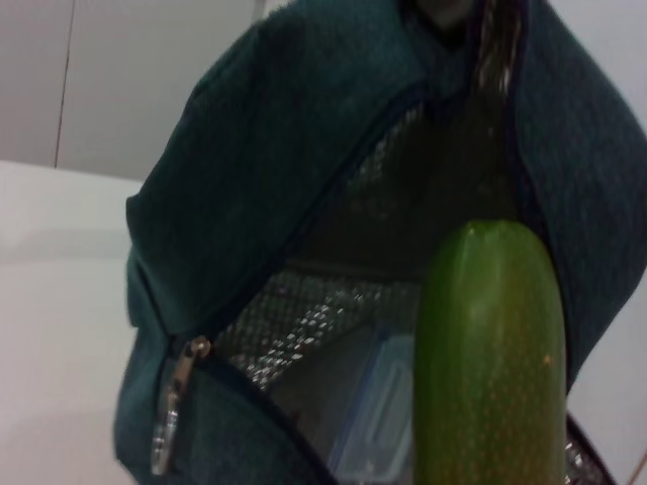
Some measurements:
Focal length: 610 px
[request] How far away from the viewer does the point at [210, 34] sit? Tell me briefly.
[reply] 1.196 meters, roughly.
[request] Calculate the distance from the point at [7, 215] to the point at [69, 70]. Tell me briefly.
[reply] Straight line: 0.721 meters.
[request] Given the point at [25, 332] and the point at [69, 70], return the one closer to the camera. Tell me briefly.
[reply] Closer: the point at [25, 332]
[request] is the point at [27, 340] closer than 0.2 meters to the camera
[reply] No.
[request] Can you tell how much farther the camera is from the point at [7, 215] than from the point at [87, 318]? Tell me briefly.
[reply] 0.111 meters.
